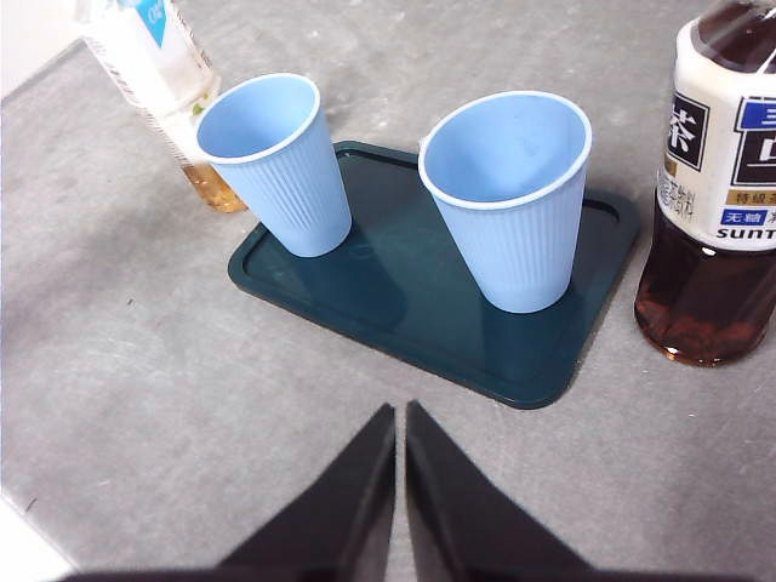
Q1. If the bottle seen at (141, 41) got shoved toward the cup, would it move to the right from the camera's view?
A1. yes

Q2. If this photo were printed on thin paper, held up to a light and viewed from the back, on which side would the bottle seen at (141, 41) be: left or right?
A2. right

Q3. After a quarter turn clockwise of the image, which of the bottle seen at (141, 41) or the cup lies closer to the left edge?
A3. the cup

